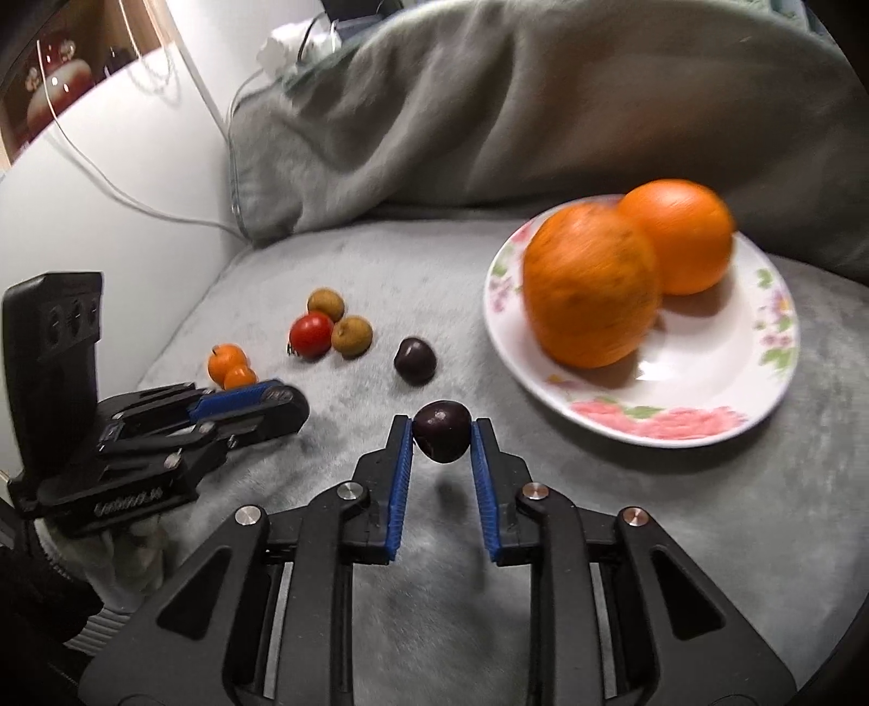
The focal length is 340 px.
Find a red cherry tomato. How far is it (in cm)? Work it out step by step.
Pixel: (312, 332)
Edge pixels: (307, 358), (313, 311)
Size in the image = √((313 - 307)² + (358 - 311)²) = 47 px
True size ≈ 3.3 cm
Depth = focal length × true size / size in the image = 340 × 3.3 / 47 = 23.9 cm
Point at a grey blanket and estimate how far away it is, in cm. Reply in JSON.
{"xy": [523, 106], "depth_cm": 18.3}
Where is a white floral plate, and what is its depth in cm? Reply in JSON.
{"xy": [716, 361], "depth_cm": 12.6}
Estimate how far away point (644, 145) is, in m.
0.164
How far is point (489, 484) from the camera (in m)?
0.084
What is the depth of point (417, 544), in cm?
12.7
